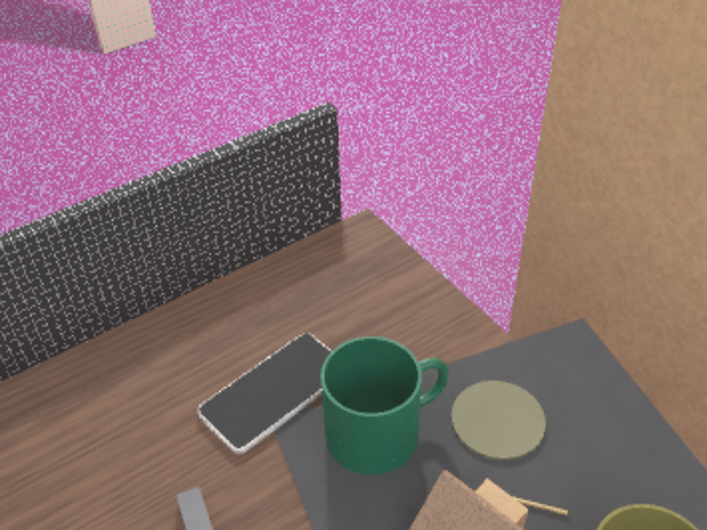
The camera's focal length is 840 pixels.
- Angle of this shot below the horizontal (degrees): 44
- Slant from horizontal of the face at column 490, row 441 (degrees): 0
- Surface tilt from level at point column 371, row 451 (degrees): 90
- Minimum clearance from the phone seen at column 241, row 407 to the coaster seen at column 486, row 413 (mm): 115
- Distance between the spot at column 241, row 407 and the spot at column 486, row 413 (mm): 245
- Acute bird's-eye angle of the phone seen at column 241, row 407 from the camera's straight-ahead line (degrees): 48
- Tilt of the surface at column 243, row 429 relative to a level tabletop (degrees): 0
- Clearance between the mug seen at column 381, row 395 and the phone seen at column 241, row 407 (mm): 24
